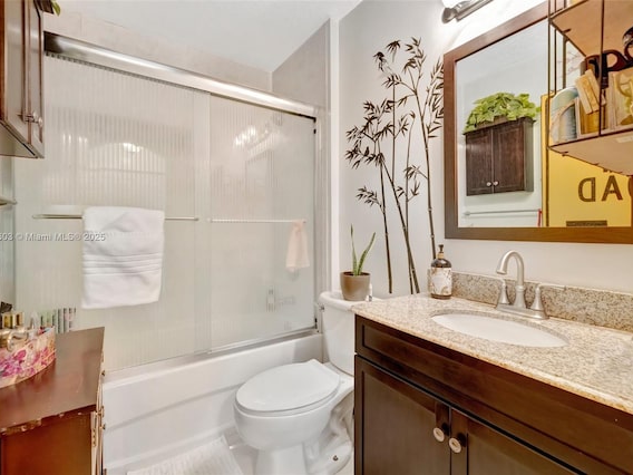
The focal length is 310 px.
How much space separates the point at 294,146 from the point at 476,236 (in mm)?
1326

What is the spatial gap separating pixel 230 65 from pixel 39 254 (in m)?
1.93

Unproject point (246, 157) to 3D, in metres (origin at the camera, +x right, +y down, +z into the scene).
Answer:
(-0.44, -0.50, 1.93)

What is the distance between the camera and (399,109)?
158 centimetres

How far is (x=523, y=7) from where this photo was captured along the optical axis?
110 centimetres

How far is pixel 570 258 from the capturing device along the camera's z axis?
1.00 m

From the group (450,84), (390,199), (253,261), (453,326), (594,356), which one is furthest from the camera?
(253,261)

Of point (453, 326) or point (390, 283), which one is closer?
point (453, 326)

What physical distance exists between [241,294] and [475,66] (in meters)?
1.69

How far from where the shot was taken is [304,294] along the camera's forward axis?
2.12 m

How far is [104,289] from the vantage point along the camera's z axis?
1.42 m

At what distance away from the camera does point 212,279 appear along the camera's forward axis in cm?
183

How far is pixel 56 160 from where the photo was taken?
1409mm

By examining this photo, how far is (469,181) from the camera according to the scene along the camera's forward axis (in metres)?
1.26

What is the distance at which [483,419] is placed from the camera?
28.2 inches

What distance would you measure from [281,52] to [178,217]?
1.57m

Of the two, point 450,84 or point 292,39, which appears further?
point 292,39

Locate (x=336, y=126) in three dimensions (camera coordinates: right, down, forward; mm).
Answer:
(129, -724, 2011)

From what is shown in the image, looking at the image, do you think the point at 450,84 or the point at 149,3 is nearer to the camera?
the point at 450,84

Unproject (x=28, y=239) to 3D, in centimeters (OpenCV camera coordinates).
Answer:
(-127, 1, 137)

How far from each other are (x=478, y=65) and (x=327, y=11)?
3.82 ft

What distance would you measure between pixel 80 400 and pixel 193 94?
1537mm

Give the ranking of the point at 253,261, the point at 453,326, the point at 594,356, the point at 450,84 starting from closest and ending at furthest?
the point at 594,356 < the point at 453,326 < the point at 450,84 < the point at 253,261
